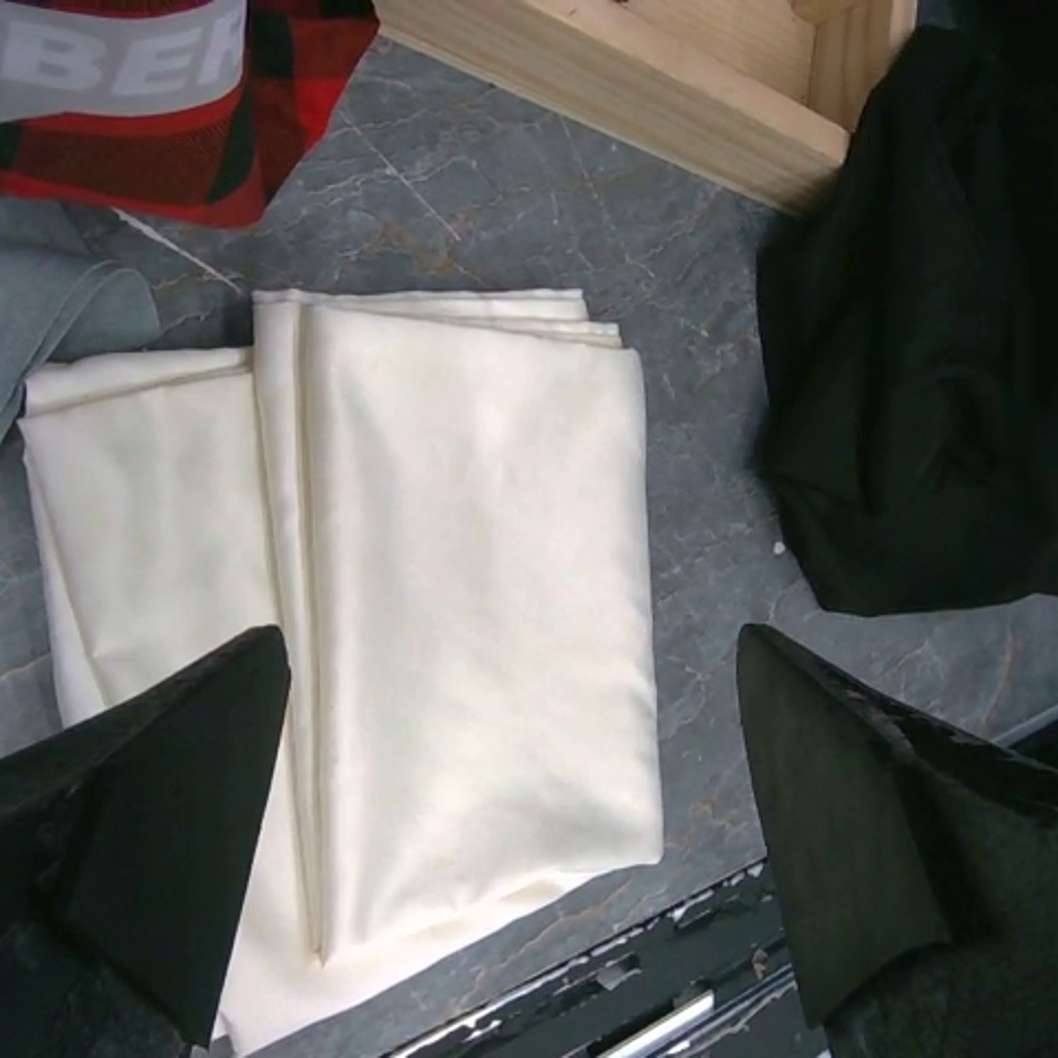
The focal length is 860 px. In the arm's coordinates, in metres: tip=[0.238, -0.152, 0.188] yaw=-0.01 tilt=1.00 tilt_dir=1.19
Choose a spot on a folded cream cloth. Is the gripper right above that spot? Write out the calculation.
Folded cream cloth: pixel (463, 596)
Going straight down, the gripper lands at: (279, 595)
Error right in the image ≈ 0.069 m
Error up in the image ≈ -0.002 m
Image right, in the arm's axes = (cos(yaw), sin(yaw)) = (cos(-0.01), sin(-0.01)) = (1.000, -0.010)
Image up, in the arm's axes = (-sin(yaw), cos(yaw)) = (0.010, 1.000)
Move = error right · image right + error up · image up = 0.069 · (1.000, -0.010) + (-0.002) · (0.010, 1.000) = (0.069, -0.003) m
New position = tip + move = (0.238, -0.152) + (0.069, -0.003) = (0.307, -0.155) m
Distance to move = √(0.069² + (-0.003)²) = 0.069 m
Lined up (within 0.02 m)? 0.069 ≥ 0.02, so no
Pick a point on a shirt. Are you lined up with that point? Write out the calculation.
Shirt: pixel (970, 331)
Going straight down, the gripper lands at: (279, 595)
Error right in the image ≈ 0.303 m
Error up in the image ≈ 0.114 m
Image right, in the arm's axes = (cos(yaw), sin(yaw)) = (cos(-0.01), sin(-0.01)) = (1.000, -0.010)
Image up, in the arm's axes = (-sin(yaw), cos(yaw)) = (0.010, 1.000)
Move = error right · image right + error up · image up = 0.303 · (1.000, -0.010) + 0.114 · (0.010, 1.000) = (0.304, 0.111) m
New position = tip + move = (0.238, -0.152) + (0.304, 0.111) = (0.542, -0.041) m
Distance to move = √(0.304² + 0.111²) = 0.324 m
Lined up (within 0.02 m)? 0.324 ≥ 0.02, so no
